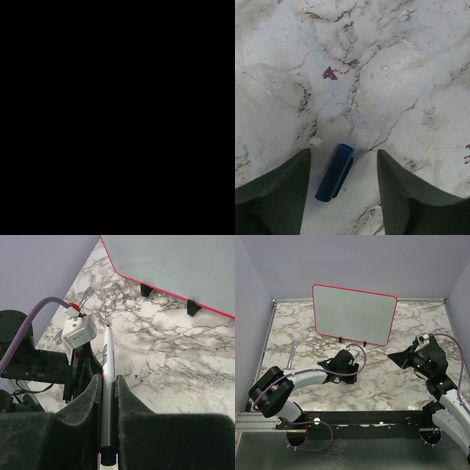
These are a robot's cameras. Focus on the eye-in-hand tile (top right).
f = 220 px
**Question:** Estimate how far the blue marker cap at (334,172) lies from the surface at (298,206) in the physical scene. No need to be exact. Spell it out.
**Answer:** forty-five millimetres

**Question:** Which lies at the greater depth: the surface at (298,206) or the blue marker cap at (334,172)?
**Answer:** the blue marker cap at (334,172)

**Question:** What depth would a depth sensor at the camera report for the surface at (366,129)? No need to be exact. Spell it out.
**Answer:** one hundred fifty-nine millimetres

